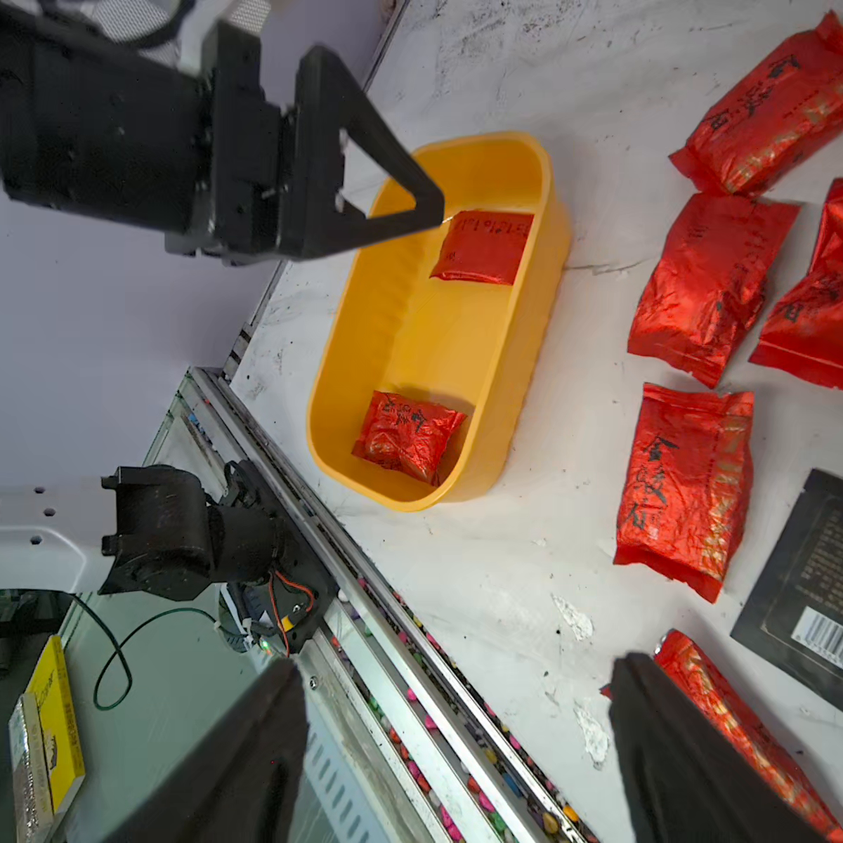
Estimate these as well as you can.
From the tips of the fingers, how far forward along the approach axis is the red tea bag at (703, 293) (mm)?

193

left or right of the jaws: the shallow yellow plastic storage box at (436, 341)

left

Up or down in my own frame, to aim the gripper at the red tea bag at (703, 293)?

up

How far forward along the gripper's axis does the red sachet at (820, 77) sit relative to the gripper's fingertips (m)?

0.231

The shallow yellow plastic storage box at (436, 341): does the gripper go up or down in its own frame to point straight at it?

down

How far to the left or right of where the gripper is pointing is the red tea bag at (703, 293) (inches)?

right: 5.2

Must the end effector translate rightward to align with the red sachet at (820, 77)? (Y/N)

Y

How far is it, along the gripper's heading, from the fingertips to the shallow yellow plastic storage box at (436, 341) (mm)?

317

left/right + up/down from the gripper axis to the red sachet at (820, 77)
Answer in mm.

right: 189, up: 123

